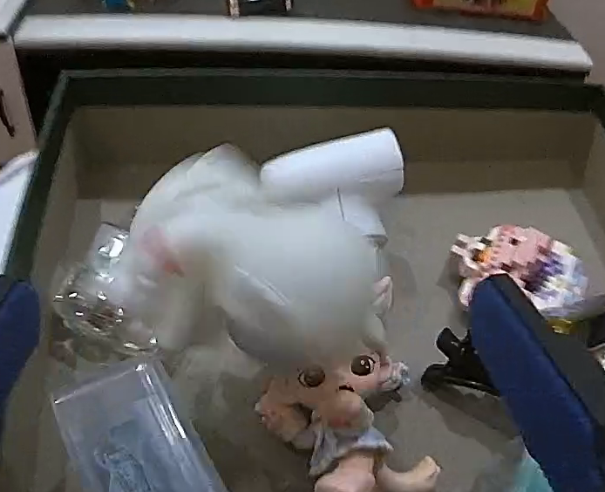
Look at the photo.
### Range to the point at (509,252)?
8.5 inches, roughly.

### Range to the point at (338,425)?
6.1 inches, roughly.

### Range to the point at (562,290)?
8.2 inches, roughly.

